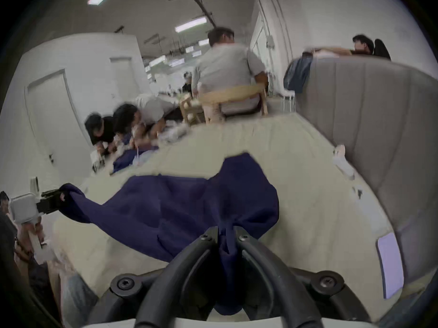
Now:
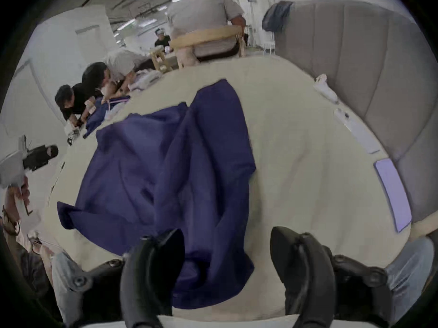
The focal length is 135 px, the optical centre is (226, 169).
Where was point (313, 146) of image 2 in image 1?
[322, 236]
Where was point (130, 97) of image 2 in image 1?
[158, 148]
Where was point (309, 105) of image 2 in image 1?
[325, 186]
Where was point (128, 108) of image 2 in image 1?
[156, 160]
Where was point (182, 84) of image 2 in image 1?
[209, 148]
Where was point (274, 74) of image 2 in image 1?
[295, 144]
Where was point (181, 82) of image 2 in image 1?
[208, 144]
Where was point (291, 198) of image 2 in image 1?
hidden
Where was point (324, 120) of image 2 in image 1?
[337, 203]
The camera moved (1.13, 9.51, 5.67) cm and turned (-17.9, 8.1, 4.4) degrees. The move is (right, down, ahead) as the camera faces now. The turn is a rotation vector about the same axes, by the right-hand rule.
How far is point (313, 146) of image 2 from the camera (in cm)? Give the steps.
In image 1: (322, 236)
Lens distortion: too large to triangulate
Estimated depth ≈ 22.7 cm
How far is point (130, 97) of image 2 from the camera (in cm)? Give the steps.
In image 1: (158, 148)
Lens distortion: too large to triangulate
Estimated depth ≈ 60.6 cm
